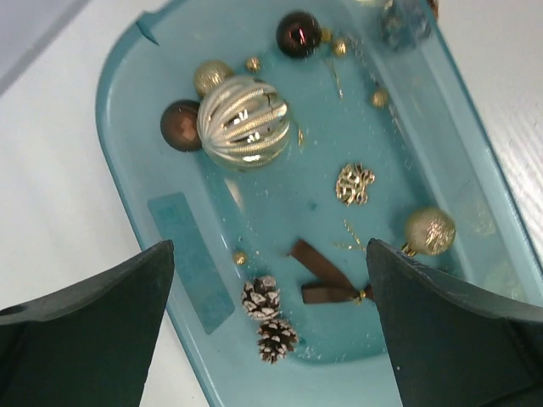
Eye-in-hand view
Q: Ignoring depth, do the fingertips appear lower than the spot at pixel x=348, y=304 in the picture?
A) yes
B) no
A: B) no
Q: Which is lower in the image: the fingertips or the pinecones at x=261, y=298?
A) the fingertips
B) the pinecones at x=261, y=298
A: B) the pinecones at x=261, y=298
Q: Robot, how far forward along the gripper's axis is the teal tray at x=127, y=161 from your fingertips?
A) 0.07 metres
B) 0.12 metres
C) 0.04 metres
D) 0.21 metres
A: B) 0.12 metres
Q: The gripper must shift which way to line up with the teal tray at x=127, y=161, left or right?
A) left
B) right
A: A) left
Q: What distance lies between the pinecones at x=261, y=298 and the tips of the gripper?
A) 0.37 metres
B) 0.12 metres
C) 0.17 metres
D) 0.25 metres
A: C) 0.17 metres
